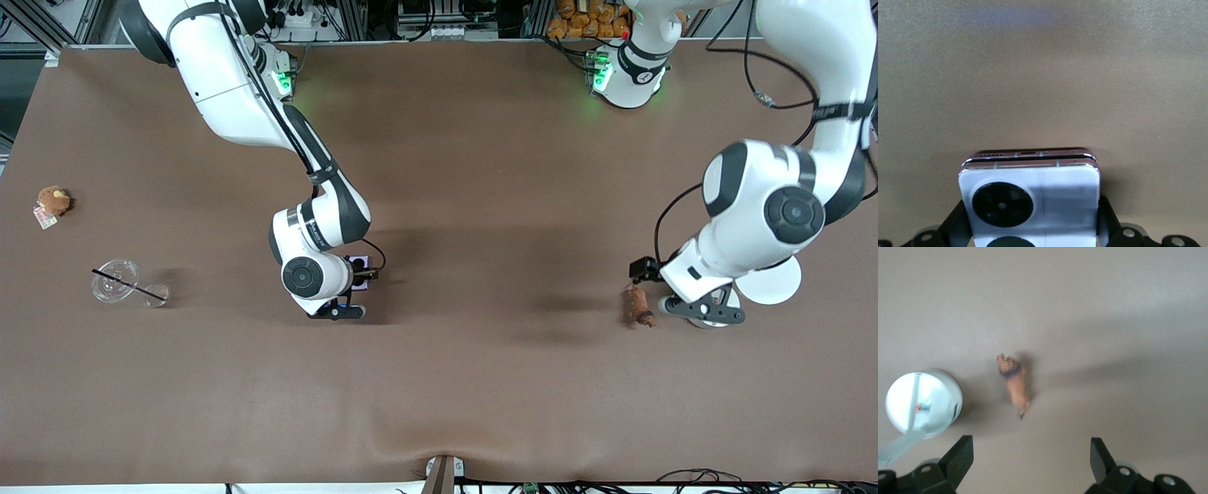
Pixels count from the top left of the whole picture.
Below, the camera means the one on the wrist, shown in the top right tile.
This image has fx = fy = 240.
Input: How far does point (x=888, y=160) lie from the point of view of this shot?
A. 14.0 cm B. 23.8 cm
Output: A
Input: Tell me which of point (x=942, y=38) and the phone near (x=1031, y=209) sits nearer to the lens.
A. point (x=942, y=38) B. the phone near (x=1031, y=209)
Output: A
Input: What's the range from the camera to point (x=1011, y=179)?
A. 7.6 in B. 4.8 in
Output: B
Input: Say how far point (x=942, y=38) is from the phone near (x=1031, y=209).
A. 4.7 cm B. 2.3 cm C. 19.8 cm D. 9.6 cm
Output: D
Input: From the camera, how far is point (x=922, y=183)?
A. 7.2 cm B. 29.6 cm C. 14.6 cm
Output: C
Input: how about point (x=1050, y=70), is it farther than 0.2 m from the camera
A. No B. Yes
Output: A
